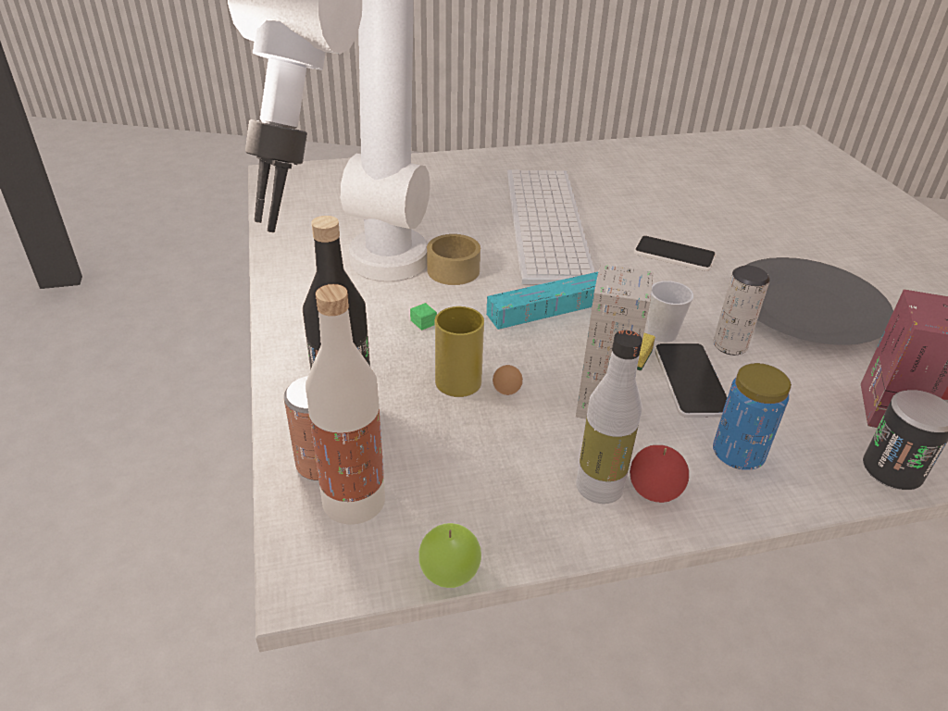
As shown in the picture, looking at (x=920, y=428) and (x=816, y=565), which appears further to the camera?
(x=816, y=565)

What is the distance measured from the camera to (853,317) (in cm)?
124.5

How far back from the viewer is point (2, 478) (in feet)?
6.907

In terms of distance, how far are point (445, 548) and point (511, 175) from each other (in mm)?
1013

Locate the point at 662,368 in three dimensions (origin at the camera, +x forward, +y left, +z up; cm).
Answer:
(112.3, -28.0, -2.0)

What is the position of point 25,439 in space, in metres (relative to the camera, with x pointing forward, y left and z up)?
(2.225, 1.323, -0.247)

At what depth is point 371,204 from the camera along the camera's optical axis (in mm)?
1225

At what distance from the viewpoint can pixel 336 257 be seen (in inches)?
33.73

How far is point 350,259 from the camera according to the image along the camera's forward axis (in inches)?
52.04

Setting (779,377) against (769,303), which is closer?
(779,377)

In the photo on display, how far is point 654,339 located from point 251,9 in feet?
2.298

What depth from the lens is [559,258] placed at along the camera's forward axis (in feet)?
4.396

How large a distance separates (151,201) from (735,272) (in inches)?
118.39

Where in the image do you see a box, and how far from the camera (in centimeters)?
[908, 354], 96.2 centimeters

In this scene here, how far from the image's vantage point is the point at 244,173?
365.6 centimetres

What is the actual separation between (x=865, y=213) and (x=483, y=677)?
4.213 ft

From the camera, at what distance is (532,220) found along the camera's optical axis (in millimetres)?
1447

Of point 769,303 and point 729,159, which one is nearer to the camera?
point 769,303
